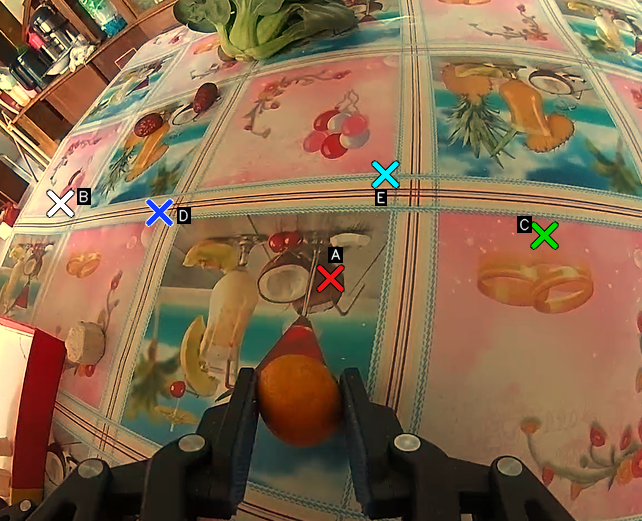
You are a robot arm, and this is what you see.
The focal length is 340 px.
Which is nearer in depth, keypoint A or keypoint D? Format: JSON {"result": "keypoint A"}
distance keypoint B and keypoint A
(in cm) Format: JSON {"result_cm": 32}
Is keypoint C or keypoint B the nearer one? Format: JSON {"result": "keypoint C"}
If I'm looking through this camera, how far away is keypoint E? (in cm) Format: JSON {"result_cm": 17}
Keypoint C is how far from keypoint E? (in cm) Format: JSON {"result_cm": 8}
